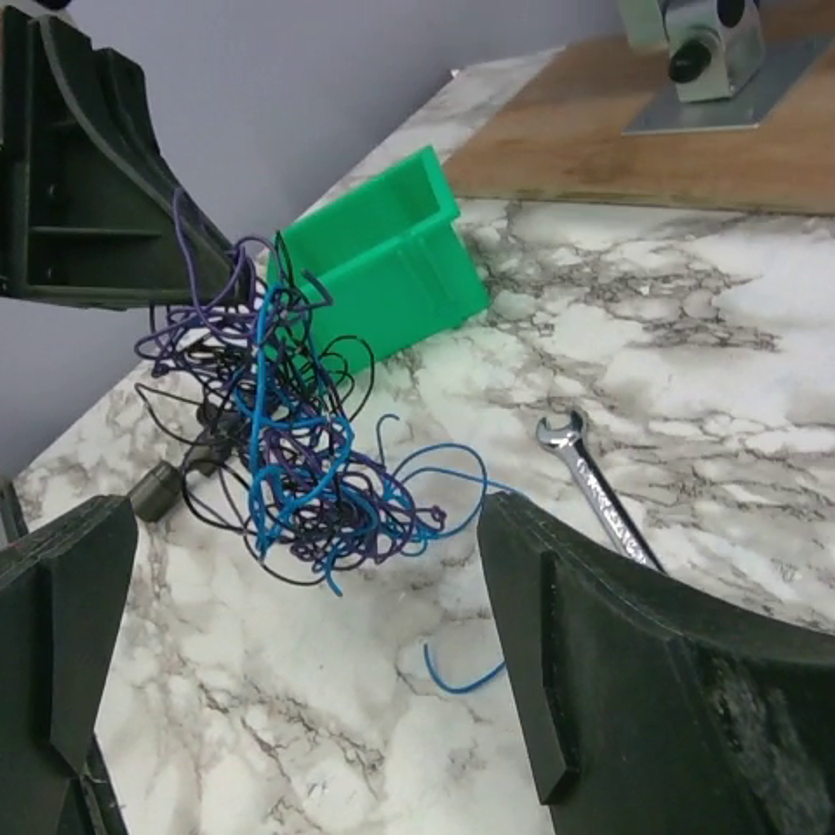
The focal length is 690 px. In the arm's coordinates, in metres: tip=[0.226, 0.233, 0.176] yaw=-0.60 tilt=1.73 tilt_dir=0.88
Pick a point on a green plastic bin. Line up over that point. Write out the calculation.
Green plastic bin: pixel (385, 251)
Spot straight below the gripper: (556, 791)
Error right in the image ~ -0.005 m
Error up in the image ~ 0.286 m
Image right, in the arm's axes = (cos(yaw), sin(yaw)) = (cos(-0.60), sin(-0.60)) = (0.825, -0.565)
Image up, in the arm's axes = (-sin(yaw), cos(yaw)) = (0.565, 0.825)
Move = error right * image right + error up * image up = -0.005 * (0.825, -0.565) + 0.286 * (0.565, 0.825) = (0.157, 0.239) m
Goal = tip + move = (0.226, 0.233) + (0.157, 0.239) = (0.383, 0.472) m
Distance to move = sqrt(0.157**2 + 0.239**2) = 0.286 m
Lined up before the move (within 0.02 m)? 0.286 >= 0.02, so no
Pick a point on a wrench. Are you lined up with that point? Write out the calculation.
Wrench: pixel (562, 442)
Spot straight below the gripper: (556, 791)
Error right in the image ~ 0.046 m
Error up in the image ~ 0.155 m
Image right, in the arm's axes = (cos(yaw), sin(yaw)) = (cos(-0.60), sin(-0.60)) = (0.825, -0.565)
Image up, in the arm's axes = (-sin(yaw), cos(yaw)) = (0.565, 0.825)
Move = error right * image right + error up * image up = 0.046 * (0.825, -0.565) + 0.155 * (0.565, 0.825) = (0.126, 0.102) m
Goal = tip + move = (0.226, 0.233) + (0.126, 0.102) = (0.352, 0.335) m
Distance to move = sqrt(0.126**2 + 0.102**2) = 0.162 m
Lined up (within 0.02 m)? 0.162 >= 0.02, so no
